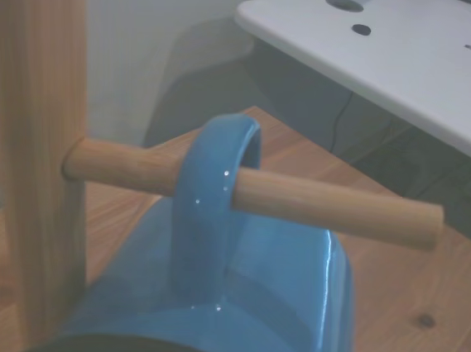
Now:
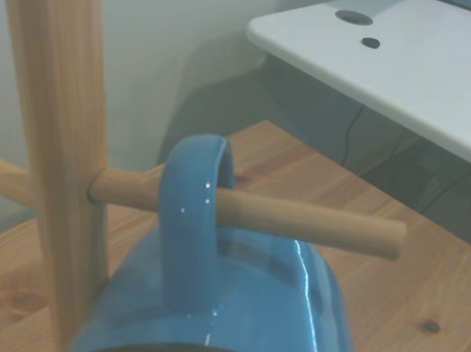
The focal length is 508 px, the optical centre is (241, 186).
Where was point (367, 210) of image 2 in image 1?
hidden
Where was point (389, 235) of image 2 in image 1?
[429, 219]
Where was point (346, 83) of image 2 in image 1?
[337, 70]
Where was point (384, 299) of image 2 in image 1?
[378, 292]
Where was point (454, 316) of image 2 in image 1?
[449, 310]
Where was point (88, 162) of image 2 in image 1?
[62, 129]
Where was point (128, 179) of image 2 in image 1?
[112, 151]
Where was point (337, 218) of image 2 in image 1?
[365, 199]
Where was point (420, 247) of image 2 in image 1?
hidden
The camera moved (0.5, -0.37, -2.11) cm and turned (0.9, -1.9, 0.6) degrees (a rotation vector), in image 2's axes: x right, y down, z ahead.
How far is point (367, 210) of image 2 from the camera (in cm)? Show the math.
Match in image 1: hidden, so can't triangulate
Depth: about 51.2 cm
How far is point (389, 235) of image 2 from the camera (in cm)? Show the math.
Match in image 1: (429, 219)
Lens distortion: small
Without the rotation = (429, 219) rotated by (-0.9, 1.9, -0.6) degrees = (449, 225)
Parallax in x = 449 - 389 = 60 px
Pixels from centre = 449 - 241 = 208 px
Depth = (focal length * move right - pixels from centre * move ahead) / parallax = (508 * 0.5 - 208 * (-2.11)) / 60 = (254 - (-438.88)) / 60 = 692.88 / 60 = 11.5 cm
